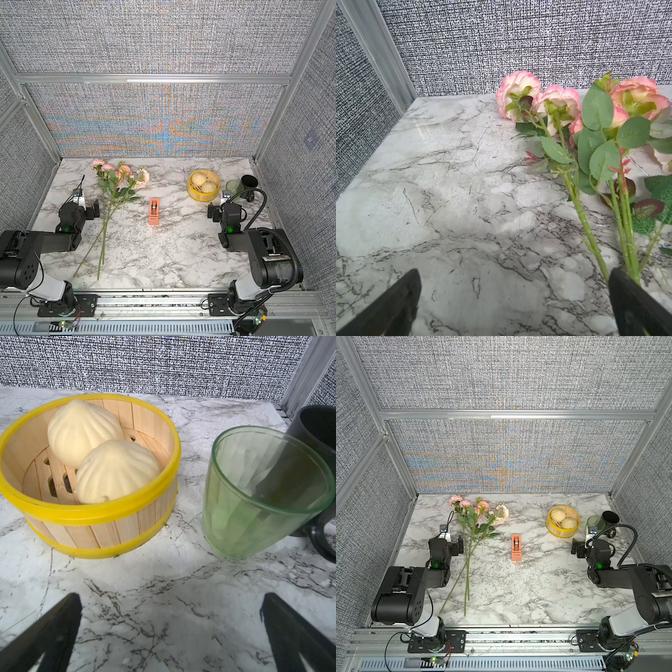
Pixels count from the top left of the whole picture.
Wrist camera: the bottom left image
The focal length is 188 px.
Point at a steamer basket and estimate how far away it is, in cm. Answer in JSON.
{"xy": [85, 514], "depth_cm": 13.3}
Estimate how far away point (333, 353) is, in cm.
31.5
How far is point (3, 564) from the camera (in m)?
0.17
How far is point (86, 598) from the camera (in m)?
0.15
